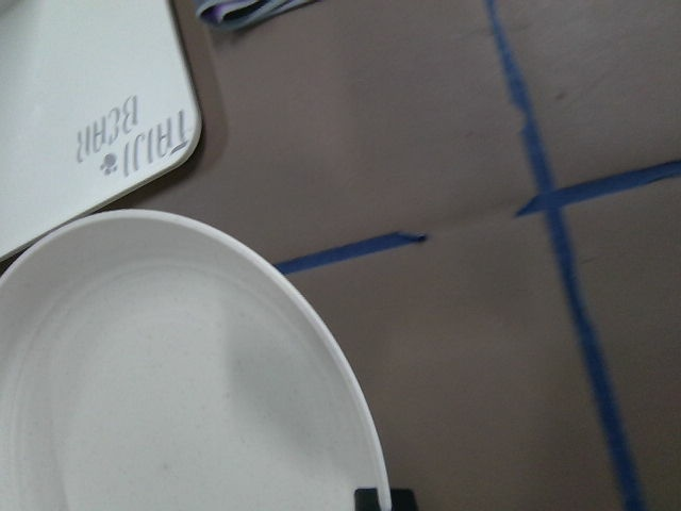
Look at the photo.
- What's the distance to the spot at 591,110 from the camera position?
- Depth: 27.5 centimetres.
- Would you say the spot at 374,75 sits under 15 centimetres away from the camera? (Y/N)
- N.
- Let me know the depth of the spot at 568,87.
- The camera is 28.1 centimetres from the spot at 568,87.
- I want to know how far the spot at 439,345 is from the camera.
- I'd estimate 30.1 centimetres.
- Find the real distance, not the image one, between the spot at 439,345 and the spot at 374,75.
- Roughly 18.3 centimetres in a straight line.
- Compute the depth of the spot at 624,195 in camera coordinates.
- Roughly 26.5 centimetres.
